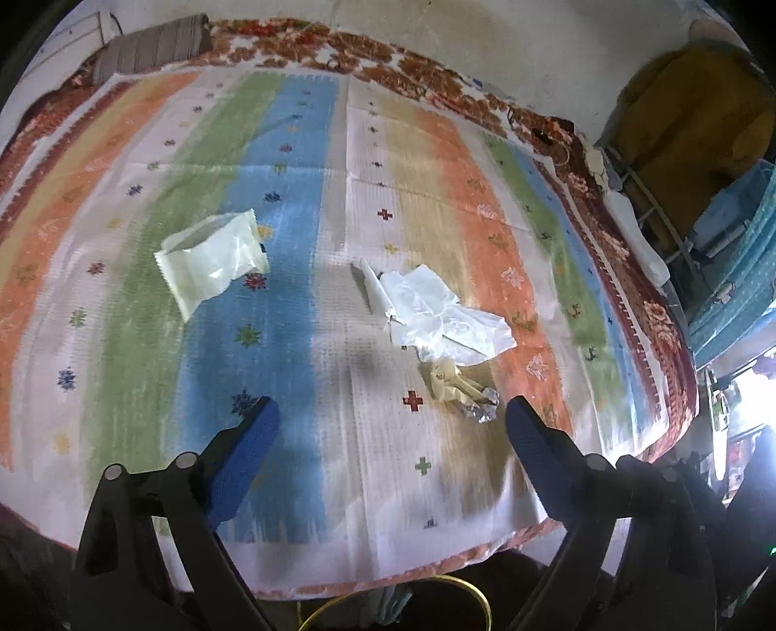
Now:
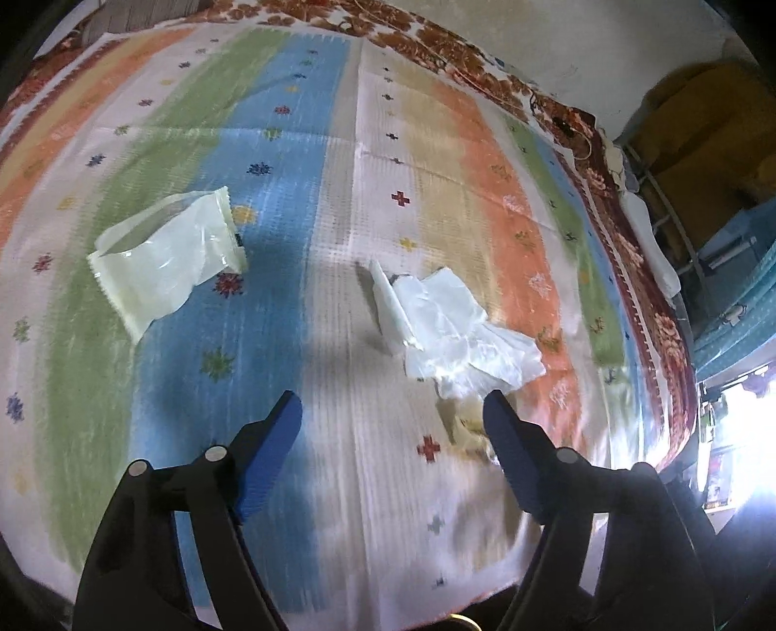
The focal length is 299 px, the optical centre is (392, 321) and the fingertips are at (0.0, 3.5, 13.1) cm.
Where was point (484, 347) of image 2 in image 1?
[457, 323]
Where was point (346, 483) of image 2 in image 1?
[346, 425]
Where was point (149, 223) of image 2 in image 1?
[198, 233]
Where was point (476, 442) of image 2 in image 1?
[451, 393]
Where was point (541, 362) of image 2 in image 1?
[513, 338]
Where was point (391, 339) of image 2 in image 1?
[379, 317]
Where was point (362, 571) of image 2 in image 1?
[360, 503]
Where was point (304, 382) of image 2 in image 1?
[313, 349]
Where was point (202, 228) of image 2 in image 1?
[237, 238]
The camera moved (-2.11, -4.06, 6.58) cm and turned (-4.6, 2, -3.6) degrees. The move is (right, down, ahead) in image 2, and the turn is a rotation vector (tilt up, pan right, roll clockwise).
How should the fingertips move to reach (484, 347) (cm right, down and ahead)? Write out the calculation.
Match in image 1: (457, 323)
Lens distortion: small
Corrected for the turn = (457, 323) rotated by (4.6, -2, 3.6) degrees = (447, 303)
Parallax in y = 303 - 347 = -44 px
Pixels from centre = 303 - 321 = -18 px
Depth = (focal length * move down - pixels from centre * move ahead) / parallax = (299 * (-4.06) - (-18) * 6.58) / (-44) = (-1213.94 - (-118.44)) / (-44) = -1095.5 / (-44) = 24.9 cm
Right of the camera ≈ 7.9 cm
Down from the camera ≈ 2.3 cm
Offset = (right, down, depth) - fingertips = (7.9, 2.3, 24.9) - (0.0, 3.5, 13.1) = (7.9, -1.2, 11.8) cm
If I closed now, would that point be between the fingertips? no
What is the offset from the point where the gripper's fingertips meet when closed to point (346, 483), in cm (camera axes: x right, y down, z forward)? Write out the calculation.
Match in image 1: (346, 425)
Lens distortion: too large to triangulate
Estimated depth ≈ 16.8 cm
Right of the camera ≈ -2.9 cm
Down from the camera ≈ 10.3 cm
Offset = (right, down, depth) - fingertips = (-2.9, 10.3, 16.8) - (0.0, 3.5, 13.1) = (-2.9, 6.8, 3.7) cm
If I closed now, would that point be between the fingertips? no
